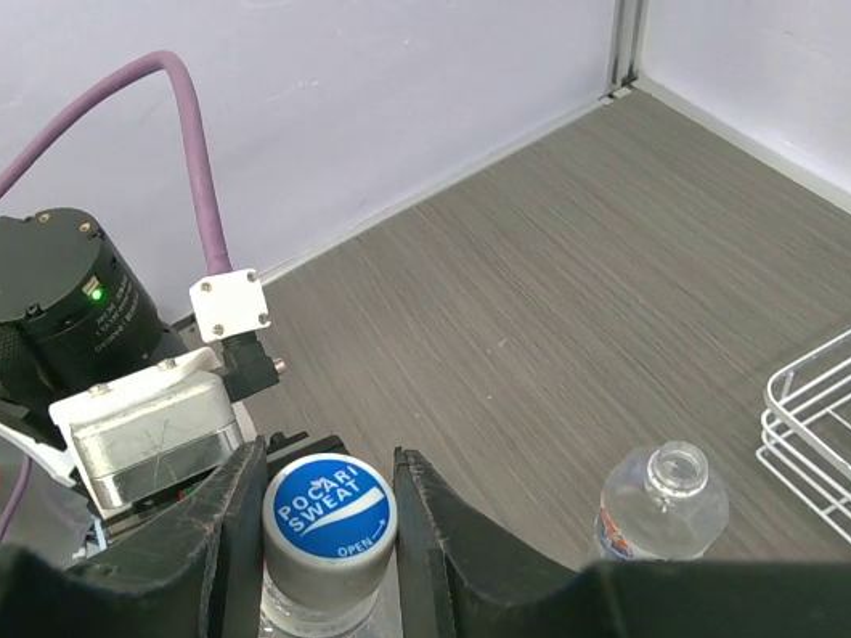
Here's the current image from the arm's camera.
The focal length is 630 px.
Query: To get the labelled bottle @ (662, 498) sliding away from the bottle cap @ (331, 507), which side of it do I hit, left or right, camera view?
A: right
B: left
Result: B
Query: To push the bottle cap @ (331, 507) away from the labelled bottle @ (662, 498), should I put my hand on the left or right side of the bottle cap @ (331, 507), as seen from the camera?
A: left
B: right
Result: B
